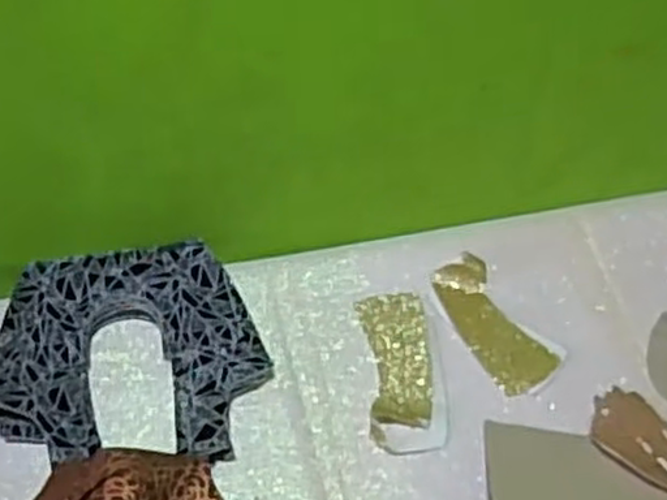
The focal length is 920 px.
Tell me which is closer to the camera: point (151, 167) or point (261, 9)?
point (261, 9)

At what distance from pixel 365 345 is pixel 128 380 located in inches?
7.41

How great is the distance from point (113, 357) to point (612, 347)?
39.4 cm

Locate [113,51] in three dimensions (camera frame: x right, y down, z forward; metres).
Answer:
(-0.143, -0.129, 0.594)

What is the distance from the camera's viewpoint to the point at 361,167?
28.49 inches

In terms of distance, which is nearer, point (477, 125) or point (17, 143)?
point (17, 143)

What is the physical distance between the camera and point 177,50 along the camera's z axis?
23.57 inches

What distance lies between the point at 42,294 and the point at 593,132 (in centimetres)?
46.4

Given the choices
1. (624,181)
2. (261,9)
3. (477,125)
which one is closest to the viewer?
(261,9)

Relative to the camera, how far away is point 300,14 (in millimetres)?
600

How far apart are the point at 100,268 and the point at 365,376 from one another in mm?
226

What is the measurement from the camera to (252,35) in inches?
23.64

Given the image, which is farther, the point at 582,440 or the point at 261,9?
the point at 582,440

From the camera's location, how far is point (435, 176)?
0.764 metres

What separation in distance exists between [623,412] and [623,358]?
5.2cm

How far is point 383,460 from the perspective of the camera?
0.667m

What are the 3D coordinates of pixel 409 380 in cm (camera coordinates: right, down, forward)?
(5.8, 10.1, 70.6)

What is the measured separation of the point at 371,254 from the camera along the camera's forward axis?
0.790 m

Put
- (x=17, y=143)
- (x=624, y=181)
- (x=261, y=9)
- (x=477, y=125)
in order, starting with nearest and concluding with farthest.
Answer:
(x=261, y=9) → (x=17, y=143) → (x=477, y=125) → (x=624, y=181)

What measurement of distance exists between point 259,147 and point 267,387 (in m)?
0.182

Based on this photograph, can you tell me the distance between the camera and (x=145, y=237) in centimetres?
73.6

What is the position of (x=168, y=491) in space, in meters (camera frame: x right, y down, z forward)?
(-0.109, 0.161, 0.598)

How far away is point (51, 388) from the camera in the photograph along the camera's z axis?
2.153ft
